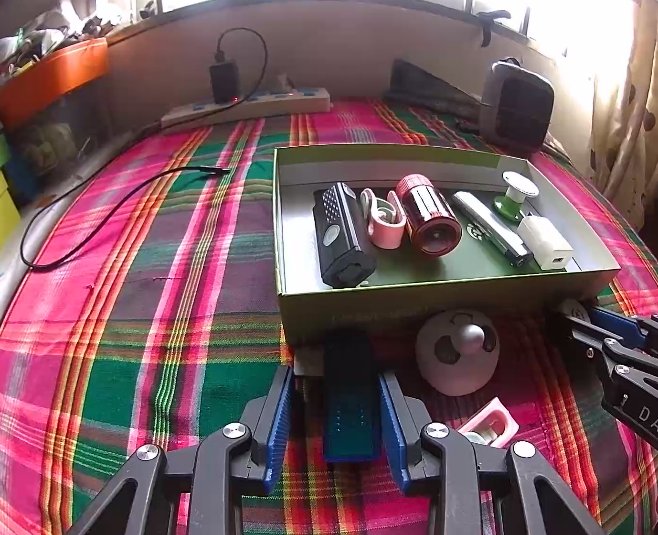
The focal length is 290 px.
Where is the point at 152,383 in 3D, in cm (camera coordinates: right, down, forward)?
(-8.8, 5.5, 11.8)

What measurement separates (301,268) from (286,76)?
401 millimetres

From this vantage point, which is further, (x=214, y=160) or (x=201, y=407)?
(x=214, y=160)

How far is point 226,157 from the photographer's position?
0.932 feet

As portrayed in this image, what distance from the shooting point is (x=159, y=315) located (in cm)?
14.6

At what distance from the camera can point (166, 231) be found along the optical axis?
0.199m

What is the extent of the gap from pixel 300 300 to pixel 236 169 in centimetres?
19.6

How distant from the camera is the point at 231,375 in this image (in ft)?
0.409

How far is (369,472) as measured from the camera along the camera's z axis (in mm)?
96

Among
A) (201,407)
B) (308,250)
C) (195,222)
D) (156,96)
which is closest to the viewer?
(201,407)

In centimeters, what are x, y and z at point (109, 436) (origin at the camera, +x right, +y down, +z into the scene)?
(-10.9, 7.9, 9.6)

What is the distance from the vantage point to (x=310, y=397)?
0.119m

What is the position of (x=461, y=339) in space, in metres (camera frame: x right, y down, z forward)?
(0.057, 0.030, 0.114)

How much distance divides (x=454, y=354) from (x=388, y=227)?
0.084m

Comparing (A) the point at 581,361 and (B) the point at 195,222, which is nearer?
(A) the point at 581,361

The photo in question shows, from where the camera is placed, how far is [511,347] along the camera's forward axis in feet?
0.445

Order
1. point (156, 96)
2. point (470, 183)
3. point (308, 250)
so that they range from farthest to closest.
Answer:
point (156, 96)
point (470, 183)
point (308, 250)

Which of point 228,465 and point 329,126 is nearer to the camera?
point 228,465

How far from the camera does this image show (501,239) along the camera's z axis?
18.2 centimetres

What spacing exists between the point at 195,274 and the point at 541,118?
0.474 metres

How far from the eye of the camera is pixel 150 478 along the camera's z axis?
0.049 metres

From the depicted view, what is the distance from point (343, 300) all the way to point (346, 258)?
32 millimetres
